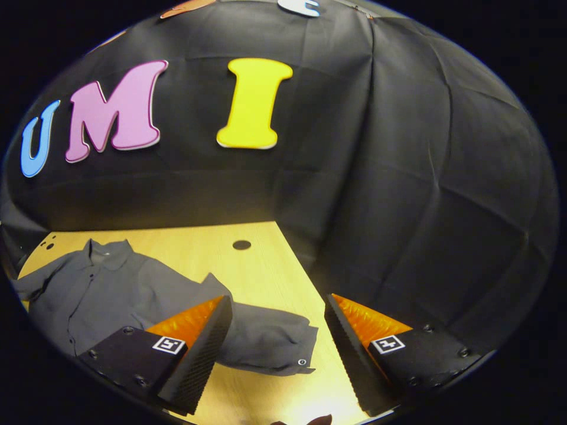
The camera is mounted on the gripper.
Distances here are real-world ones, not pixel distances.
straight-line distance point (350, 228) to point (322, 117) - 39.0 cm
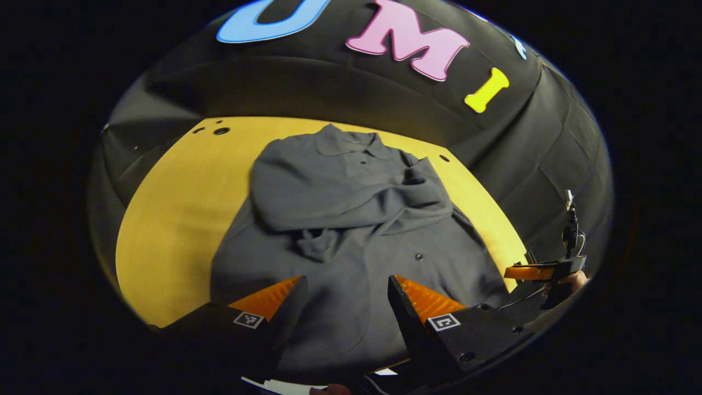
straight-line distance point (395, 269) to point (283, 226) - 17.2 cm
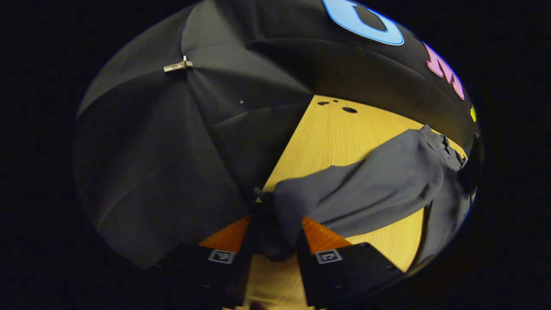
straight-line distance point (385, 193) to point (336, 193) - 8.5 cm
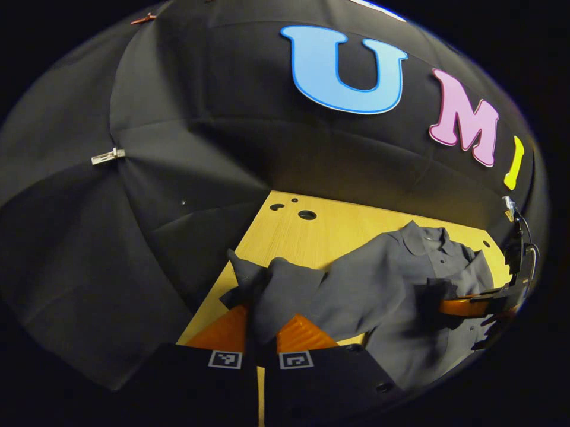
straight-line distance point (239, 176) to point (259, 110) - 24.9 cm
